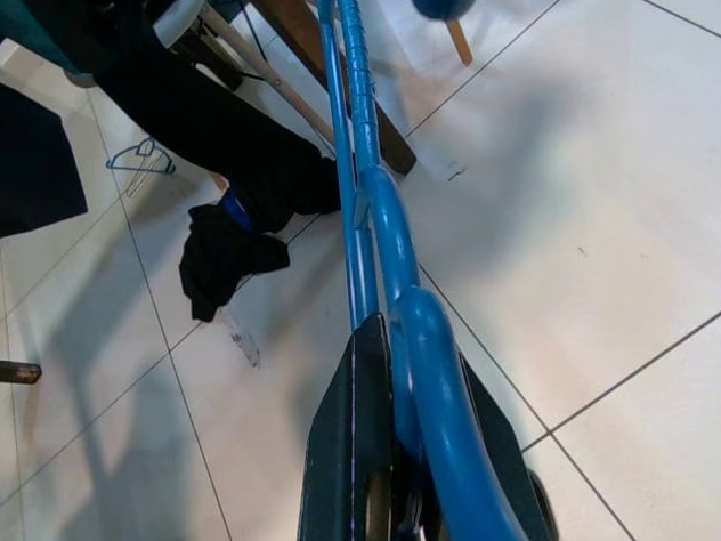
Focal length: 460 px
point column 286, row 293 depth from viewpoint - 96.0 centimeters
measured distance point column 459, row 119 to point column 282, row 88 - 35.5 centimeters
Euclidean point column 286, row 293–point column 298, row 299 - 3.3 centimeters
point column 298, row 299 range from camera - 94.2 centimeters
range to point column 489, row 106 - 86.3 centimeters
range to point column 282, row 88 - 89.8 centimeters
camera depth of point column 531, row 232 - 77.4 centimeters
camera-to-point column 459, row 119 distance - 88.4 centimeters
